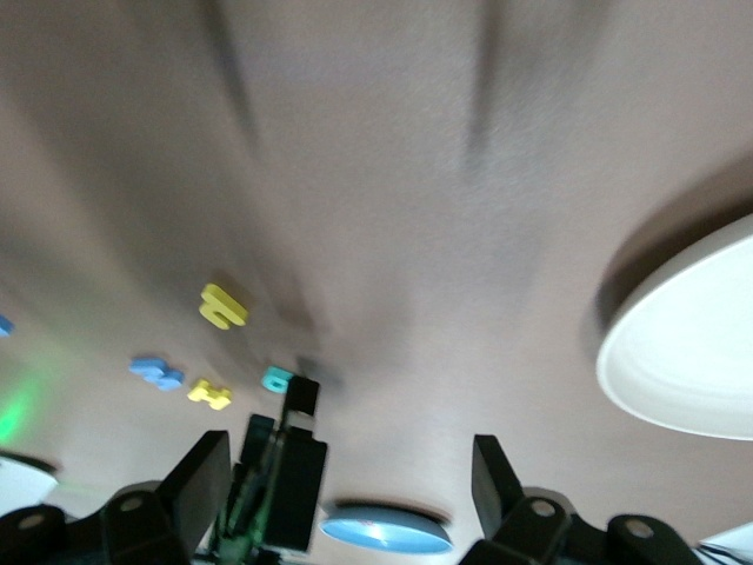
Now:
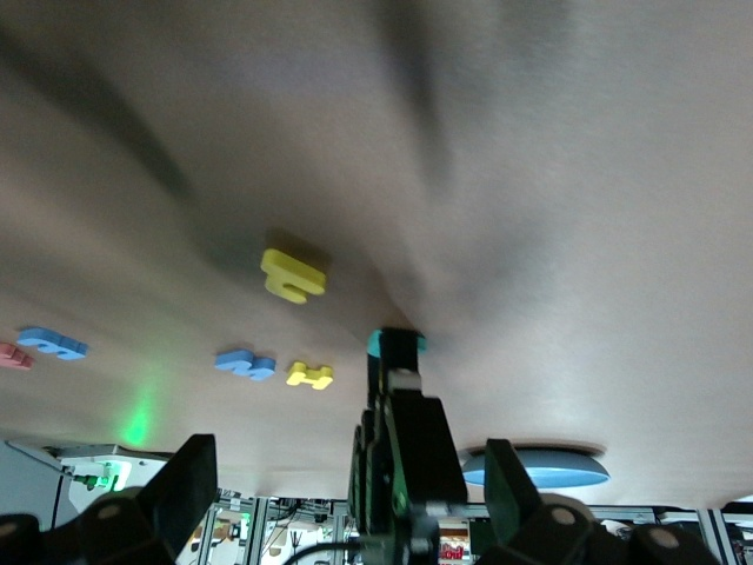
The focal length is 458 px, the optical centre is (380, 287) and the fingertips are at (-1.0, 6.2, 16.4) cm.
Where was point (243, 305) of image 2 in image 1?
[176, 319]
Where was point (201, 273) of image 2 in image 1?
[152, 283]
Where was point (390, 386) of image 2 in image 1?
[287, 423]
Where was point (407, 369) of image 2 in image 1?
[306, 412]
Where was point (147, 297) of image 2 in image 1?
[95, 291]
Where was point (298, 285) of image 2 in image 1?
[225, 315]
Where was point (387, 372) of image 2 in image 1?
[287, 410]
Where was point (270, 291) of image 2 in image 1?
[202, 314]
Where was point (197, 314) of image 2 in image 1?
[132, 317]
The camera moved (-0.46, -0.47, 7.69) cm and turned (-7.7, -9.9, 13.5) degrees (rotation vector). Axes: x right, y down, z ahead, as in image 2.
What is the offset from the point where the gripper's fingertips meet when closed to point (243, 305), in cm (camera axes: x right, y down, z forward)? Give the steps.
In image 1: (176, 319)
Lens distortion: small, but the shift is too small to rely on once the turn is undone
Depth ≈ 25.3 cm
Right of the camera = (x - centre x) × depth / focal length = (243 - 380) × 25.3 / 458 = -7.6 cm
Down from the camera = (y - centre y) × depth / focal length = (305 - 287) × 25.3 / 458 = 1.0 cm
From the fingertips = (right, down, depth) - fingertips = (-7.6, 1.0, 25.3) - (-1.0, 6.2, 16.4) = (-6.6, -5.2, 8.9) cm
Is that point where the fingertips would close? no
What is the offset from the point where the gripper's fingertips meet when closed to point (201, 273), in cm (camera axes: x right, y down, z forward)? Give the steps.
In image 1: (152, 283)
Lens distortion: small
Without the rotation = (152, 283) rotated by (7.7, 9.9, -13.5) degrees = (241, 265)
Shift in x = 241 - 201 = 40 px
Pixels from centre = 241 - 380 = -139 px
Depth = (focal length × move right - pixels from centre × move ahead) / shift = (458 × (-0.46) - (-139) × 7.69) / 40 = (-210.68 - (-1068.91)) / 40 = 858.23 / 40 = 21.5 cm
Right of the camera = (x - centre x) × depth / focal length = (201 - 380) × 21.5 / 458 = -8.4 cm
Down from the camera = (y - centre y) × depth / focal length = (273 - 287) × 21.5 / 458 = -0.7 cm
From the fingertips = (right, down, depth) - fingertips = (-8.4, -0.7, 21.5) - (-1.0, 6.2, 16.4) = (-7.4, -6.9, 5.1) cm
Is that point where the fingertips would close? no
